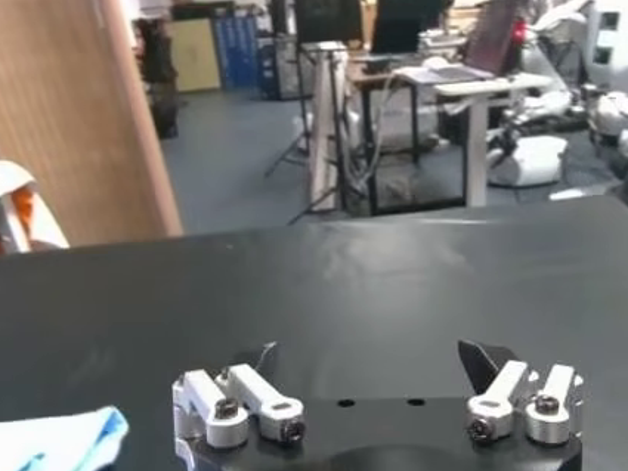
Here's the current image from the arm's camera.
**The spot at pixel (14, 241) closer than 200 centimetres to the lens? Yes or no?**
Yes

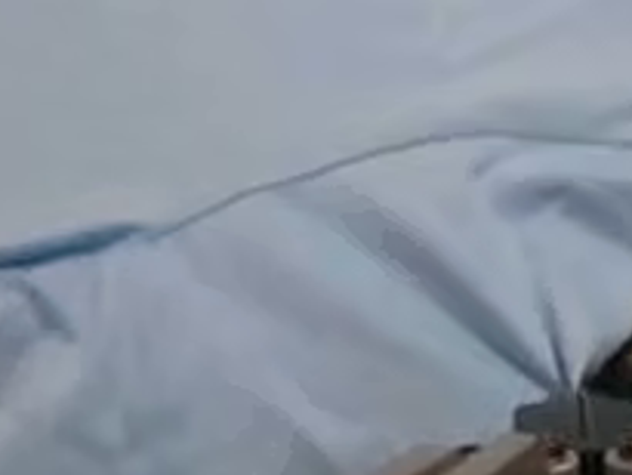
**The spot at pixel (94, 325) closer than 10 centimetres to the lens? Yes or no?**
No

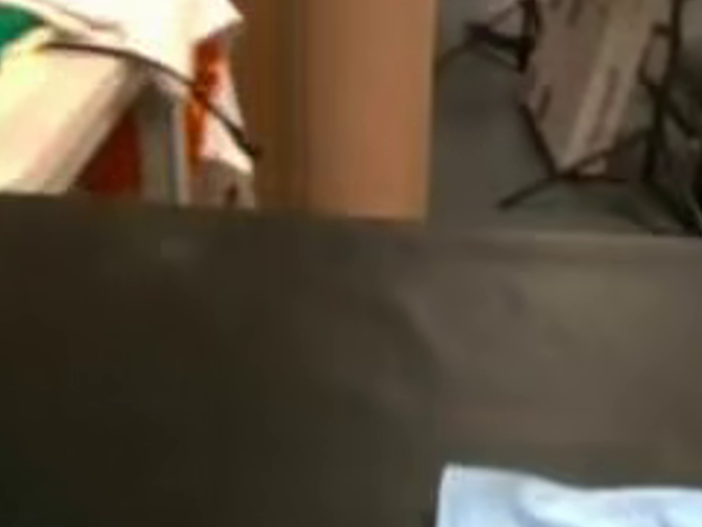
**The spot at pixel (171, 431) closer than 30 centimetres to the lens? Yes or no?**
No

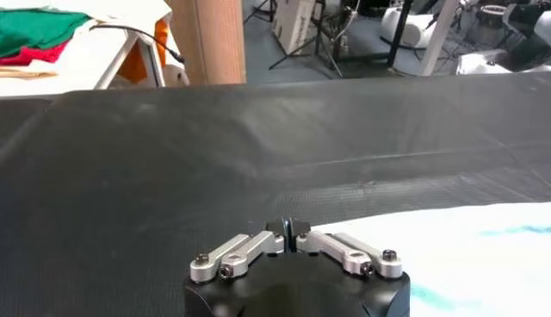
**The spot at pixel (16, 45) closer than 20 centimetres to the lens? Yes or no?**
No

